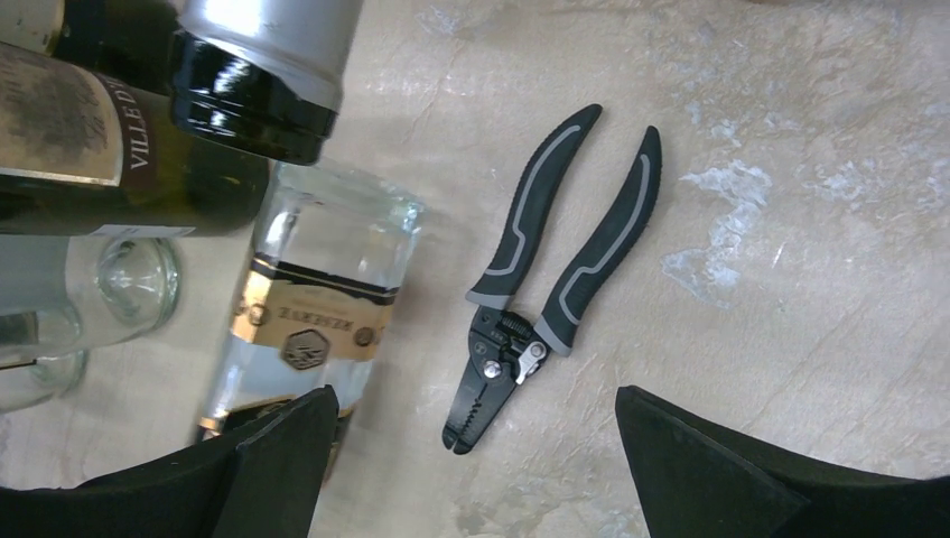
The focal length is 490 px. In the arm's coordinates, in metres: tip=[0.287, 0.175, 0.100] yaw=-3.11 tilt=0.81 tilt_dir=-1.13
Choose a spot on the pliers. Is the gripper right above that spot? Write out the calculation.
Pliers: at (512, 344)
Spot straight below the gripper: (545, 352)
Gap right in the picture ≈ -0.016 m
Gap up in the picture ≈ 0.004 m
Picture right, in the arm's axes = (cos(yaw), sin(yaw)) = (cos(-3.11), sin(-3.11)) = (-1.000, -0.032)
Picture up, in the arm's axes = (-sin(yaw), cos(yaw)) = (0.032, -1.000)
Move = gap right × picture right + gap up × picture up = -0.016 × (-1.000, -0.032) + 0.004 × (0.032, -1.000) = (0.016, -0.003) m
New position = tip + move = (0.287, 0.175) + (0.016, -0.003) = (0.303, 0.172) m
Length of the move = √(0.016² + (-0.003)²) = 0.016 m
Lined up (within 0.02 m)? 0.016 < 0.02, so yes
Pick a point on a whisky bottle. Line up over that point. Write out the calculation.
Whisky bottle: at (106, 174)
Spot straight below the gripper: (545, 352)
Gap right in the picture ≈ -0.164 m
Gap up in the picture ≈ 0.078 m
Picture right, in the arm's axes = (cos(yaw), sin(yaw)) = (cos(-3.11), sin(-3.11)) = (-1.000, -0.032)
Picture up, in the arm's axes = (-sin(yaw), cos(yaw)) = (0.032, -1.000)
Move = gap right × picture right + gap up × picture up = -0.164 × (-1.000, -0.032) + 0.078 × (0.032, -1.000) = (0.166, -0.073) m
New position = tip + move = (0.287, 0.175) + (0.166, -0.073) = (0.453, 0.102) m
Length of the move = √(0.166² + (-0.073)²) = 0.181 m
Lined up before moving (within 0.02 m)? 0.181 ≥ 0.02, so no
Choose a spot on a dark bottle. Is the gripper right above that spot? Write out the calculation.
Dark bottle: at (103, 34)
Spot straight below the gripper: (545, 352)
Gap right in the picture ≈ -0.231 m
Gap up in the picture ≈ 0.166 m
Picture right, in the arm's axes = (cos(yaw), sin(yaw)) = (cos(-3.11), sin(-3.11)) = (-1.000, -0.032)
Picture up, in the arm's axes = (-sin(yaw), cos(yaw)) = (0.032, -1.000)
Move = gap right × picture right + gap up × picture up = -0.231 × (-1.000, -0.032) + 0.166 × (0.032, -1.000) = (0.236, -0.159) m
New position = tip + move = (0.287, 0.175) + (0.236, -0.159) = (0.523, 0.016) m
Length of the move = √(0.236² + (-0.159)²) = 0.285 m
Lined up (within 0.02 m)? 0.285 ≥ 0.02, so no
